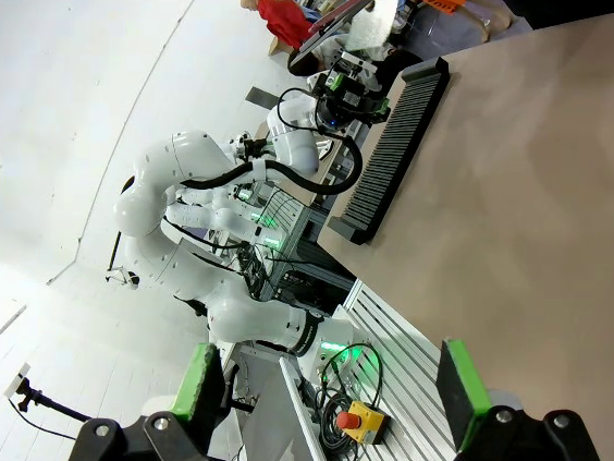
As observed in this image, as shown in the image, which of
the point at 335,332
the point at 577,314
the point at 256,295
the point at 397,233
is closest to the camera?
the point at 577,314

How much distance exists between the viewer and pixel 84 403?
2.617 metres

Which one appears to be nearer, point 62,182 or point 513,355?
point 513,355

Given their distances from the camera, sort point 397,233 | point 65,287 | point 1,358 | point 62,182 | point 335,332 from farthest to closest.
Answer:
point 62,182, point 65,287, point 1,358, point 335,332, point 397,233

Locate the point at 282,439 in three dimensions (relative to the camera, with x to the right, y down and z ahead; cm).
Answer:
(-7.4, 60.2, 101.7)

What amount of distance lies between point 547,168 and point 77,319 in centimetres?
443.4

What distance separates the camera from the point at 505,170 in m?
0.553

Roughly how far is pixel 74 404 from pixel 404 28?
479.1 cm

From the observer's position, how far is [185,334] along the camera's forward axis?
4.916m

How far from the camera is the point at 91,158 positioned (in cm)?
476.6

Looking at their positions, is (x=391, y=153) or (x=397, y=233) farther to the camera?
(x=391, y=153)

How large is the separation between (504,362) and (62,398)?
10.753 feet

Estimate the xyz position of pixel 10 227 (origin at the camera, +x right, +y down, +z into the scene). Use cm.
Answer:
(-427.8, -6.7, 449.0)

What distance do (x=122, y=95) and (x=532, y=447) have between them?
559.6 cm

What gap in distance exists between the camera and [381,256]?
80.1 cm

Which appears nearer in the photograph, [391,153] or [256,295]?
[391,153]

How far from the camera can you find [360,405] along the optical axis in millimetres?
785

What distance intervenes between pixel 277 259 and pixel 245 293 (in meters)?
1.065

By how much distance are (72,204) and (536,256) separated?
5.672m

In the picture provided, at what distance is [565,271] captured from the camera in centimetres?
38.8

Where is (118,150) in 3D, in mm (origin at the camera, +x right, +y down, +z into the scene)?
(-2592, -1093, 4871)

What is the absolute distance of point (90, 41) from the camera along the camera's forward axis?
431.3 centimetres

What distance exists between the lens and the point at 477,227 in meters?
0.569
